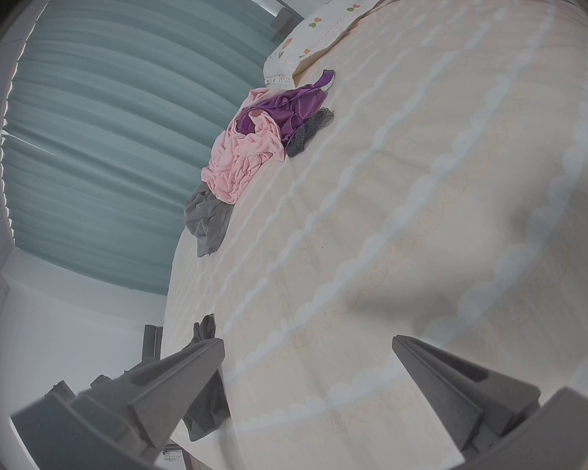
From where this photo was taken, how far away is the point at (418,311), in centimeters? Its depth is about 9.3 cm.
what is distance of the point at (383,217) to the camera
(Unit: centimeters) Close to 13.6 cm.
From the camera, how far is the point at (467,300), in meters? 0.074 m, roughly.
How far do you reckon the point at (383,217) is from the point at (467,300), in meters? About 0.083 m apart.
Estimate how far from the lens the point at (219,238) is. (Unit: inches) It's about 16.9 in away.
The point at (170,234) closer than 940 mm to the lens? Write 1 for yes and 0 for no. 0
